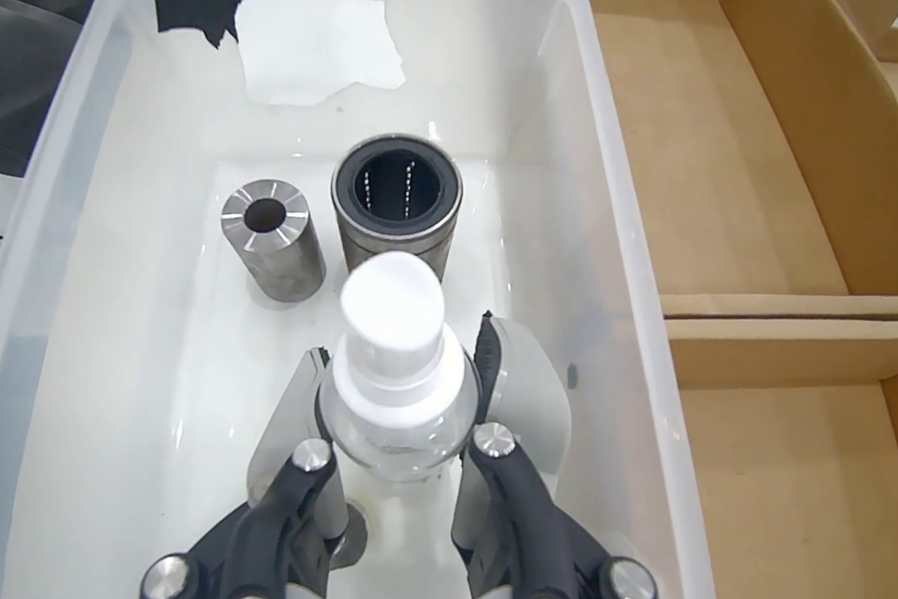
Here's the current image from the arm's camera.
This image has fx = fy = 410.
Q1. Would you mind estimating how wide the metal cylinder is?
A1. 3.6 cm

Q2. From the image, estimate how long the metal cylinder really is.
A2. 6.0 cm

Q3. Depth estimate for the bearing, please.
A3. 18.8 cm

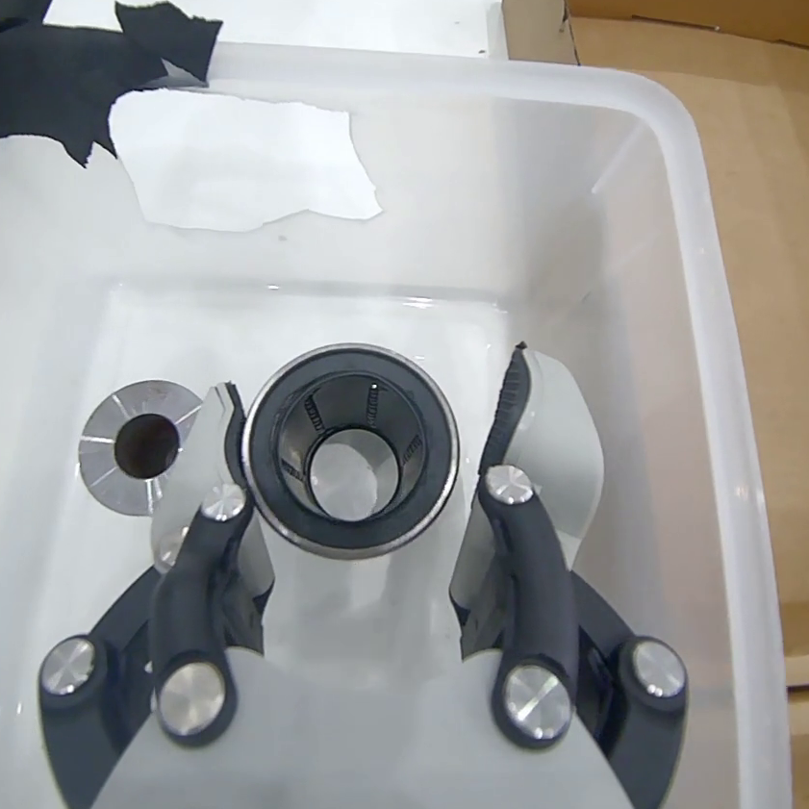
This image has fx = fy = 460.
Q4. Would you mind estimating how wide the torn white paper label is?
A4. 7.1 cm

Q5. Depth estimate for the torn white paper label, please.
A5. 13.7 cm

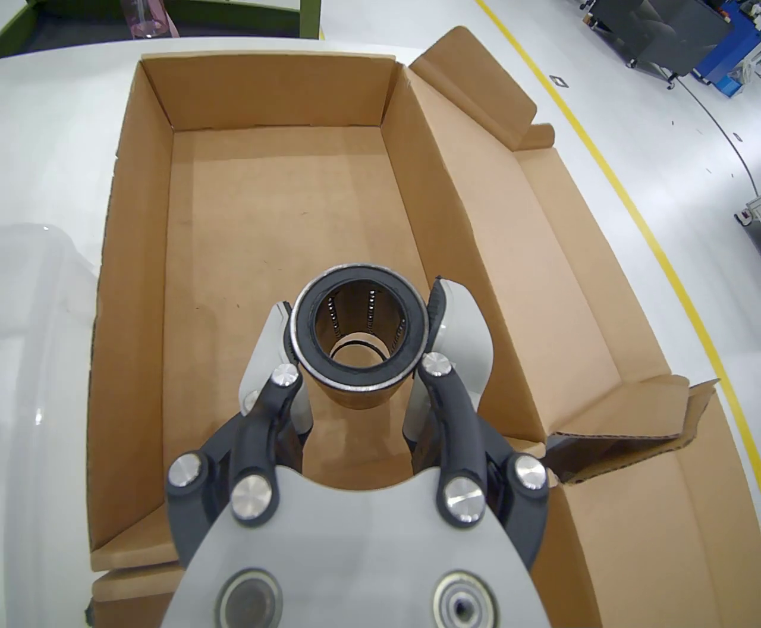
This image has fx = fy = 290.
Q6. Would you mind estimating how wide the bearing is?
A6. 5.0 cm

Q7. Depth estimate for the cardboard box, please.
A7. 24.6 cm

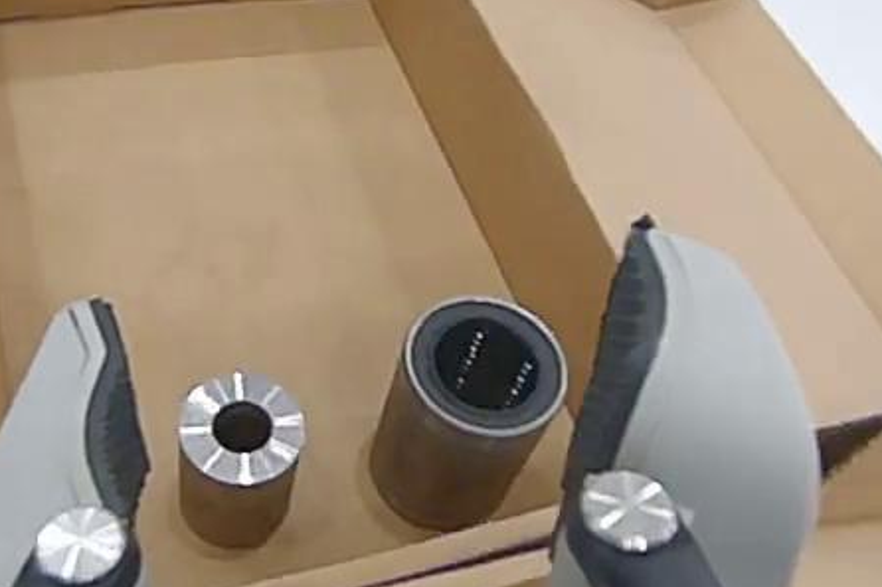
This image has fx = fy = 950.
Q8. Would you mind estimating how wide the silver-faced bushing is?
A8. 3.6 cm

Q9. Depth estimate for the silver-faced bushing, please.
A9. 28.4 cm

